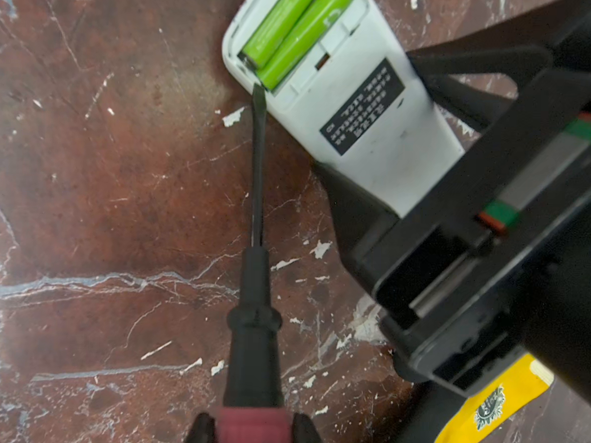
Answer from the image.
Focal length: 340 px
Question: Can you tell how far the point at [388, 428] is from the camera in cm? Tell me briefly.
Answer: The point at [388, 428] sits about 27.1 cm away.

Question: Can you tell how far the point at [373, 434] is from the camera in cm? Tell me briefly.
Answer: The point at [373, 434] sits about 26.3 cm away.

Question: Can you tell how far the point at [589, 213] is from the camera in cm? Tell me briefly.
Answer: The point at [589, 213] sits about 8.2 cm away.

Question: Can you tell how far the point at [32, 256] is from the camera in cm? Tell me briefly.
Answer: The point at [32, 256] sits about 11.4 cm away.

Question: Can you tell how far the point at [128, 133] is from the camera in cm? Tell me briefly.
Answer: The point at [128, 133] sits about 12.5 cm away.

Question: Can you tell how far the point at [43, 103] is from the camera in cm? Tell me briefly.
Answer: The point at [43, 103] sits about 10.8 cm away.

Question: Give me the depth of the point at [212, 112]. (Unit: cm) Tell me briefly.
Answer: Approximately 14.1 cm.

